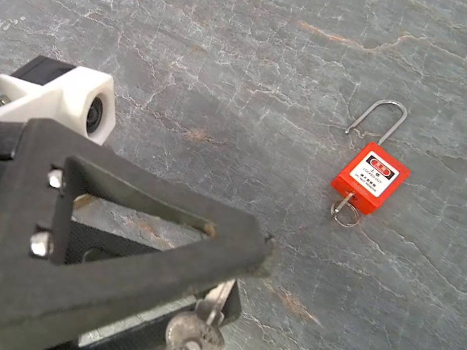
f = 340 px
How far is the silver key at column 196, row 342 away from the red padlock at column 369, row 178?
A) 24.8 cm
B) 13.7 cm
A
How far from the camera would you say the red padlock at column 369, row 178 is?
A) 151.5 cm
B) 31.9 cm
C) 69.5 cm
B
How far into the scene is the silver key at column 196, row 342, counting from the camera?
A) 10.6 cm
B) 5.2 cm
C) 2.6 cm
A
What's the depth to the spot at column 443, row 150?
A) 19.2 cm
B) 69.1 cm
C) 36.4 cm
C
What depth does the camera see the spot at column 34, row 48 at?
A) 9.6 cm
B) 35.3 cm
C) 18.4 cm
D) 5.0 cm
B
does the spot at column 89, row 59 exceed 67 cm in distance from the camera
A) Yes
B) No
B
